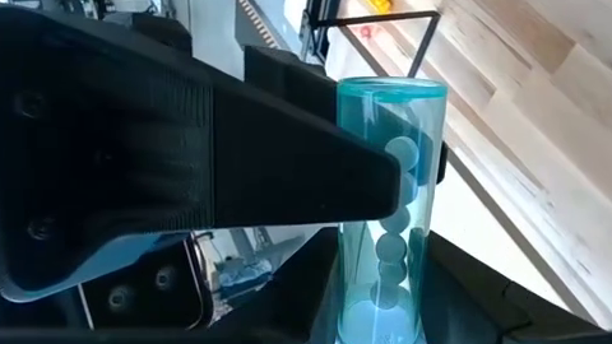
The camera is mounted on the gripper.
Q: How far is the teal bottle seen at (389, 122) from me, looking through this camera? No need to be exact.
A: Roughly 9 cm.
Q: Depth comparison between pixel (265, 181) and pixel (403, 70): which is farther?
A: I think pixel (403, 70).
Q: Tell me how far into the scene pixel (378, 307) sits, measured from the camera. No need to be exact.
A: Depth: 10 cm.
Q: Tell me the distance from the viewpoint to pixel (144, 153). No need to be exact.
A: Somewhere near 10 cm.
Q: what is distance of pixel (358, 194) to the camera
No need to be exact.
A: Around 9 cm.
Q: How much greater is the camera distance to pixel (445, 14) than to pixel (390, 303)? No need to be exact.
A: It's 39 cm farther away.
